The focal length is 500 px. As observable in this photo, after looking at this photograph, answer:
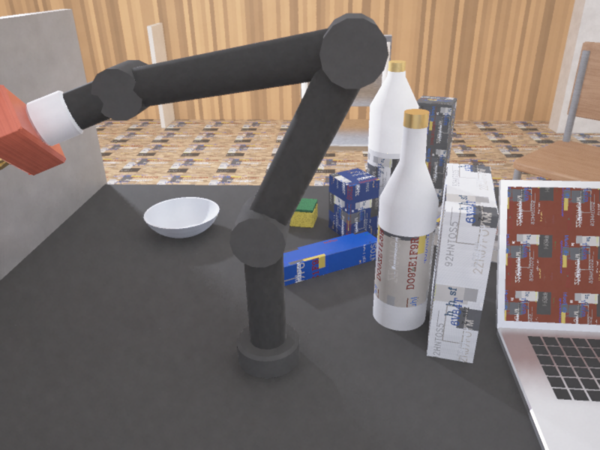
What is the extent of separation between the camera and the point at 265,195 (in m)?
0.53

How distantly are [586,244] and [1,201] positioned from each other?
910mm

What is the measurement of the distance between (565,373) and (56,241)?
0.88m

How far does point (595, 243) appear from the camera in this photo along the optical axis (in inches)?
26.70

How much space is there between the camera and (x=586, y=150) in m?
1.97

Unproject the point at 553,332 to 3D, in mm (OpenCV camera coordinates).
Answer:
(343, 146, 677)

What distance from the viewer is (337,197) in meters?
0.94

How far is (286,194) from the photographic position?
0.53 meters

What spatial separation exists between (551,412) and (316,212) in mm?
573

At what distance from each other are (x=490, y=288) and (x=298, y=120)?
47.3 cm

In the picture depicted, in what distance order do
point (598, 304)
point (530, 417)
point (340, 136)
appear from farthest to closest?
point (340, 136) → point (598, 304) → point (530, 417)

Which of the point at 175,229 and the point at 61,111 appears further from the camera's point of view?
the point at 175,229

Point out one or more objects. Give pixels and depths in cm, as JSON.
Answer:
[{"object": "box", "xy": [353, 202], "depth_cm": 90.7}, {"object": "bottle", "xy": [406, 232], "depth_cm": 63.6}, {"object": "bowl", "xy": [181, 217], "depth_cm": 103.1}]

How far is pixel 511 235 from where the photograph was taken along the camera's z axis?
68.9 centimetres

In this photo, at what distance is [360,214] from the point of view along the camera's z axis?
92.6 cm

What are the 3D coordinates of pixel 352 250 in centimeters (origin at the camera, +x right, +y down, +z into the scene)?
(8.8, 4.4, 84.6)

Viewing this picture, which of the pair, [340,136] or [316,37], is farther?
[340,136]

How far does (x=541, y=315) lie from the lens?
68.3 centimetres
